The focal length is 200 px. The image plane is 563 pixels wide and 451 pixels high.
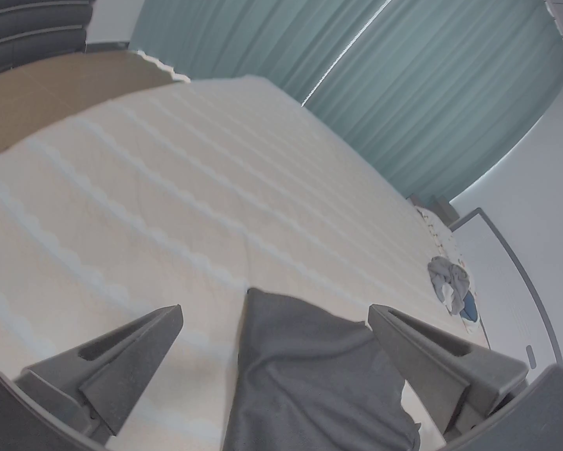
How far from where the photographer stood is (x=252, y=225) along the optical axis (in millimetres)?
303

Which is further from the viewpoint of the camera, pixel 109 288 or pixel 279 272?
pixel 279 272

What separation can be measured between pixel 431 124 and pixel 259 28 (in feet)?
4.851

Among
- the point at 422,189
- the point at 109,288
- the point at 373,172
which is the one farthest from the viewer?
the point at 422,189

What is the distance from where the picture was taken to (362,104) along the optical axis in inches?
50.95

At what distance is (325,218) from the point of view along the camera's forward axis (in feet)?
1.476

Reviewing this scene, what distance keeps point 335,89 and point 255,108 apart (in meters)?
0.995

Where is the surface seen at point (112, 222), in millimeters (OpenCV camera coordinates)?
(-177, 0, 175)

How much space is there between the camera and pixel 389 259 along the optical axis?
545 millimetres

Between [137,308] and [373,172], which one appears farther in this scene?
[373,172]

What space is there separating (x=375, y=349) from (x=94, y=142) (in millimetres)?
510

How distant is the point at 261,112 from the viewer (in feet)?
2.060

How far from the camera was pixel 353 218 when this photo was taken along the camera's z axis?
548 mm

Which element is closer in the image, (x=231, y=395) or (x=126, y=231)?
(x=231, y=395)

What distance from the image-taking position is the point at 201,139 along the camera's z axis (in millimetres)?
343

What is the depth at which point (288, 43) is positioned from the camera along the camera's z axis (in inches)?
42.99

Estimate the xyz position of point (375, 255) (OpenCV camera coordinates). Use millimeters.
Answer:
(245, 81, 505)

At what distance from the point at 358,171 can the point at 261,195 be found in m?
0.740

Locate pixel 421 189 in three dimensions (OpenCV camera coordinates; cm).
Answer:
(131.0, -32.0, 166.6)

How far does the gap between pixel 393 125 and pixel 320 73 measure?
67.6 cm

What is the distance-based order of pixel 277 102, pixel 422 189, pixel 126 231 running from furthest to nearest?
pixel 422 189, pixel 277 102, pixel 126 231

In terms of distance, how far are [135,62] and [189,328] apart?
201.8 centimetres

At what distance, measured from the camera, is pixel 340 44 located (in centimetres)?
104.5
